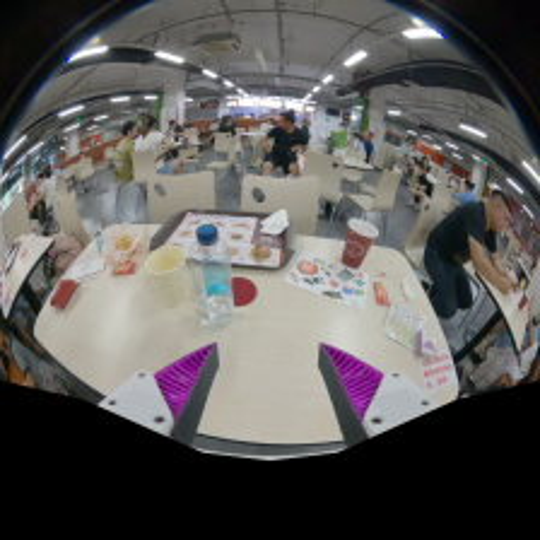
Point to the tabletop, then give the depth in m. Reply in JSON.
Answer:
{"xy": [266, 338], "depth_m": 0.394}

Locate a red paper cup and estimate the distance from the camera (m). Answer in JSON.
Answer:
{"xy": [360, 242], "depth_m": 0.514}

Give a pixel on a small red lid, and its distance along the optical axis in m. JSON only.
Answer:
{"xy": [244, 290], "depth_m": 0.483}

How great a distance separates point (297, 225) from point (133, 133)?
253.0 centimetres

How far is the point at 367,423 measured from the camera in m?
0.06

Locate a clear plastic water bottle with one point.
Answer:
(213, 278)

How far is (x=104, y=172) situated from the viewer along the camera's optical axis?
3210 mm

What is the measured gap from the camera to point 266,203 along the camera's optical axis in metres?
0.85

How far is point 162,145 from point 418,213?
176.58 inches

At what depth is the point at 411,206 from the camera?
3554mm

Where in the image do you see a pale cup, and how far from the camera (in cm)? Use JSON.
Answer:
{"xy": [165, 263], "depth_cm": 43.2}

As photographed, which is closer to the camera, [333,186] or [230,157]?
[333,186]

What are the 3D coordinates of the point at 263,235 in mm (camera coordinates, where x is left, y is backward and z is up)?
(23, -654, 106)

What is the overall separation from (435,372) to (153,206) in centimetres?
121.1

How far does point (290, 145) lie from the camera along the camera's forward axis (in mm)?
2219

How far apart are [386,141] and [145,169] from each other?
699.0 cm

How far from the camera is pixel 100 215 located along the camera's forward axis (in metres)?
2.38

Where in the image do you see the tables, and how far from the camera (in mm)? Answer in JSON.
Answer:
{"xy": [283, 329], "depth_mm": 413}

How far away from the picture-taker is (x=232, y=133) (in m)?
2.87

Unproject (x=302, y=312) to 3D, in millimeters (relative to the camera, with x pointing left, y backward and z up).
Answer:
(-68, -450, -95)

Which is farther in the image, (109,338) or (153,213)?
(153,213)

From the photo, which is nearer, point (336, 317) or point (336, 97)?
point (336, 317)

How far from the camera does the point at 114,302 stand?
40.4 cm
